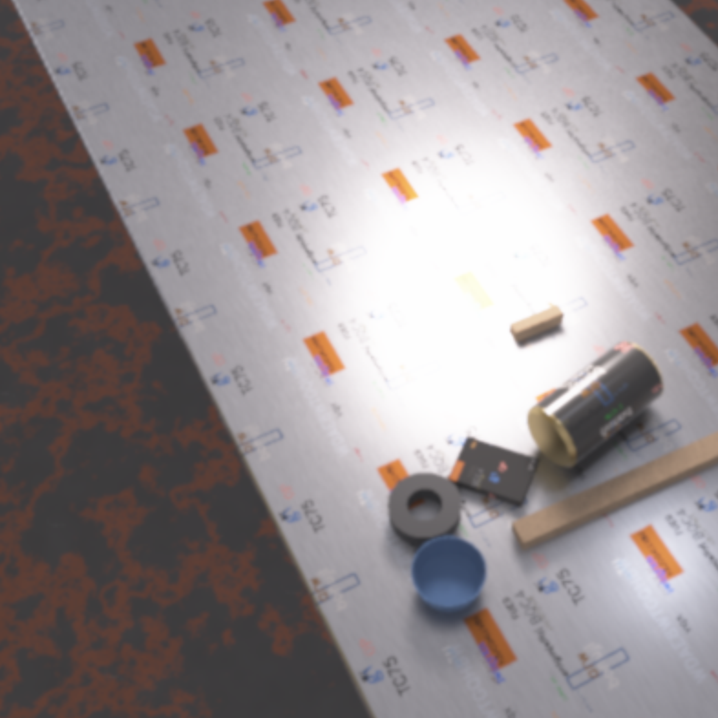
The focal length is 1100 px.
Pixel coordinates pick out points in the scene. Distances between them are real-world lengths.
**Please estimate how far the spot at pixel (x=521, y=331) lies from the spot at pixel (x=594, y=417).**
14.9 centimeters

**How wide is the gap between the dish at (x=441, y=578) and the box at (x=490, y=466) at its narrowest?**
6.2 centimeters

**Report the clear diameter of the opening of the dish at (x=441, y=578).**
6.3 centimeters

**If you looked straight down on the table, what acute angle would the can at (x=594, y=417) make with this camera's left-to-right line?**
38 deg

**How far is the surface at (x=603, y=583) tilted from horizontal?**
0 deg

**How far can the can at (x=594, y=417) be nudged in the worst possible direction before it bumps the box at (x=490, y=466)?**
0.9 centimeters

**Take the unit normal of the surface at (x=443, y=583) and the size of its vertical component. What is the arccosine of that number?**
0 deg

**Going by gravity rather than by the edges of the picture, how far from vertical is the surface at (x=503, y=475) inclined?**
90 deg

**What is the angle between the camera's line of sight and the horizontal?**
54 deg

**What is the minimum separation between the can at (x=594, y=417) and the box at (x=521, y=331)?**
7.3 centimeters

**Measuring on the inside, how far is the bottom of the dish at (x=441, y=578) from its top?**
2.1 centimeters

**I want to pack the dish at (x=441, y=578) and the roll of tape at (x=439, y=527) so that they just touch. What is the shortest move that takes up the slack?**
0.7 centimeters

